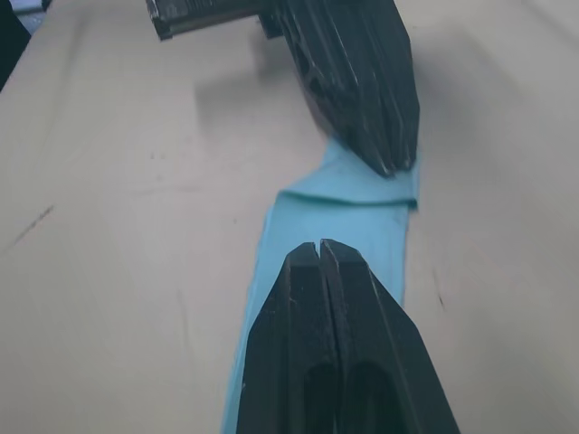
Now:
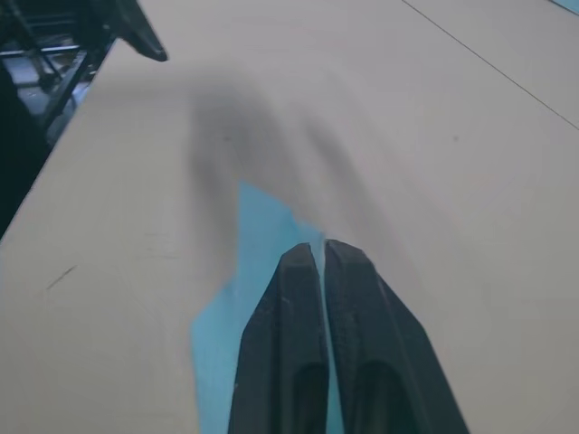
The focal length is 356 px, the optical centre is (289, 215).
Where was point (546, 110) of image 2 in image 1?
out of view
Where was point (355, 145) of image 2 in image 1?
hidden
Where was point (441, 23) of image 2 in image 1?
out of view
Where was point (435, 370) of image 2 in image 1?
on the gripper
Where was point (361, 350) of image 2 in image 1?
on the gripper
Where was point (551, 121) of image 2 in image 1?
out of view
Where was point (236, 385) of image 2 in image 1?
on the gripper
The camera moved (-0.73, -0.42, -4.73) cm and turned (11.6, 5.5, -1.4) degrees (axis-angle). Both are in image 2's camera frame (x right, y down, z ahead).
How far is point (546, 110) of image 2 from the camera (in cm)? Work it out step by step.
Match in image 1: out of view, so can't triangulate
Estimated depth: about 25.9 cm
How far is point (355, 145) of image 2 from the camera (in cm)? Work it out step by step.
Match in image 1: hidden, so can't triangulate
Estimated depth: about 22.6 cm
